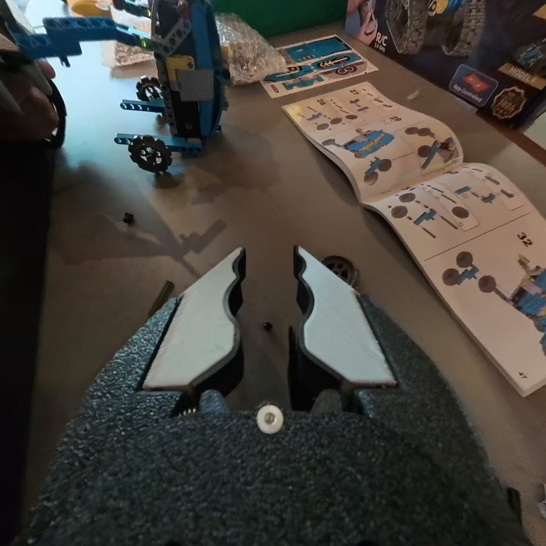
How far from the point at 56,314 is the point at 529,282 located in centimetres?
38.0

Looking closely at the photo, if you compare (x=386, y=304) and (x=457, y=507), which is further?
(x=386, y=304)

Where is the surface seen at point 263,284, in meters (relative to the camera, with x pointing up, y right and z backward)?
(-0.010, -0.008, -0.192)

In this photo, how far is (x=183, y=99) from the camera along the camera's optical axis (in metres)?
0.220

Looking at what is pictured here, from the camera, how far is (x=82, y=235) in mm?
221

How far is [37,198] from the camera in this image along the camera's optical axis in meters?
0.230

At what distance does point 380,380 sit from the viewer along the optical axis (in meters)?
0.063

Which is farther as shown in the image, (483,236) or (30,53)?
(483,236)

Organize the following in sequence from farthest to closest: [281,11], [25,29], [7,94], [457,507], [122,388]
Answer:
[281,11]
[7,94]
[25,29]
[122,388]
[457,507]

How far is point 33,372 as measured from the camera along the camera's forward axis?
166 mm

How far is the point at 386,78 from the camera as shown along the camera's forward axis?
324 millimetres

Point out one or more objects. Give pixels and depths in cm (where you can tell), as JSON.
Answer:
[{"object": "grey wheel", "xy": [339, 267]}, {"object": "kit box", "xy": [461, 44], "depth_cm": 26.8}, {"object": "sticker sheet", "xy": [316, 68], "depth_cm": 34.5}, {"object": "open instruction booklet", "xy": [428, 212], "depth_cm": 20.2}, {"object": "dark axle", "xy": [161, 297]}, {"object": "small black pin", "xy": [267, 325], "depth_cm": 17.2}]

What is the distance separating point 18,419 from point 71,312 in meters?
0.073

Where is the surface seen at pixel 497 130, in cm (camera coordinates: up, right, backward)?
(16.7, 26.3, -26.8)

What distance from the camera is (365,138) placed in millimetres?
247

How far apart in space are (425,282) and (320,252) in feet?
0.291

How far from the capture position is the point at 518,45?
230 millimetres

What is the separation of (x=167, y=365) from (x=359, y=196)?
8.64 inches
